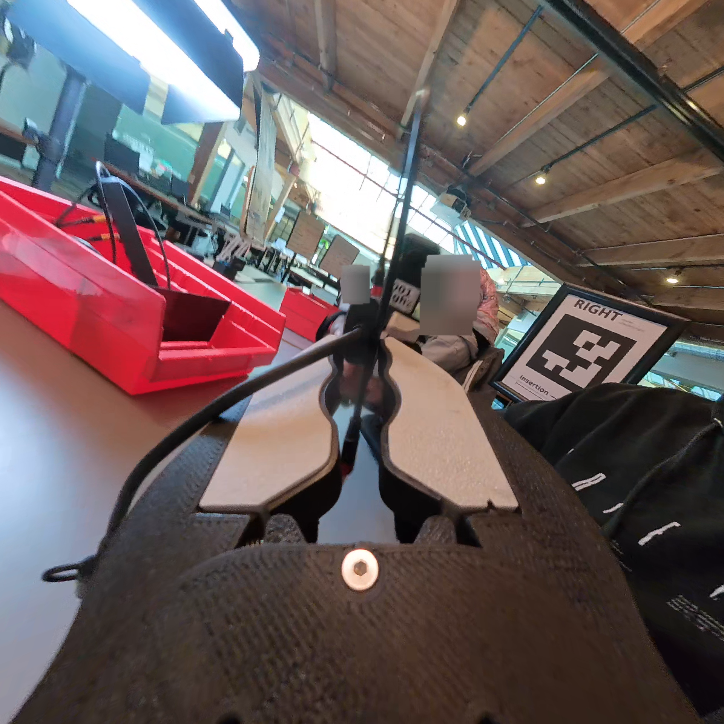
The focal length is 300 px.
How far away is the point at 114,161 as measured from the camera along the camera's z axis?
2865mm

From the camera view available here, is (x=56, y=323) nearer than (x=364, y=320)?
No

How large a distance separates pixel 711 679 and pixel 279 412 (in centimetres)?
31.4

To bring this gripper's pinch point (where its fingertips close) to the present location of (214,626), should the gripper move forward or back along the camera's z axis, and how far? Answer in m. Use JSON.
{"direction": "back", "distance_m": 0.101}

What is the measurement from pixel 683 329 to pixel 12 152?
257.5 cm

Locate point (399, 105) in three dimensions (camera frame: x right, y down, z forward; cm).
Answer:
(53.4, -369.0, 436.8)

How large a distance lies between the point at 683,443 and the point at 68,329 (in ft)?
1.984

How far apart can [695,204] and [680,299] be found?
184.3 centimetres

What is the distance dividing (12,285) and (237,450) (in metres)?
0.398

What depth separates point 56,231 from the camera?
268mm

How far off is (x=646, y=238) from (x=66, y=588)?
5.817m

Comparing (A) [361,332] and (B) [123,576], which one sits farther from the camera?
(A) [361,332]

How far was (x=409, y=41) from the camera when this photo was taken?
3299 millimetres

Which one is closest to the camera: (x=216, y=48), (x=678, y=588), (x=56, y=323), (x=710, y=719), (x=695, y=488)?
(x=710, y=719)

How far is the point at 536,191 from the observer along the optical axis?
437.2 centimetres

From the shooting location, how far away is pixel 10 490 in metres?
0.169

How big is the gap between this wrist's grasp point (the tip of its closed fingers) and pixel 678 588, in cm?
29.8

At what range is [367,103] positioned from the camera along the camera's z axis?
4.550 meters

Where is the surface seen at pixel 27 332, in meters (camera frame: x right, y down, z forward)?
(-0.317, -0.028, 0.288)

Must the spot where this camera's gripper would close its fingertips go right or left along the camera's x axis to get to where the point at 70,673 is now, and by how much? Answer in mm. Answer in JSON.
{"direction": "left", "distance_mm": 40}

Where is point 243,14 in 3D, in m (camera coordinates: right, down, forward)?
(-1.574, -4.627, 4.044)

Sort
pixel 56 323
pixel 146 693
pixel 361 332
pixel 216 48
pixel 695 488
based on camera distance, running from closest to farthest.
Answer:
pixel 146 693
pixel 361 332
pixel 695 488
pixel 56 323
pixel 216 48

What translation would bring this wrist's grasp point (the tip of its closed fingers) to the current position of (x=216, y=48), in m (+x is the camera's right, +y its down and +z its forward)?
(-0.196, -0.414, 0.266)

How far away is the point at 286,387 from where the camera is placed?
0.097m

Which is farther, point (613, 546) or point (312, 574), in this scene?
point (613, 546)

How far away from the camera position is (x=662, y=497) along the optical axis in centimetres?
26.6

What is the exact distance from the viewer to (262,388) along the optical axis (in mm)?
92
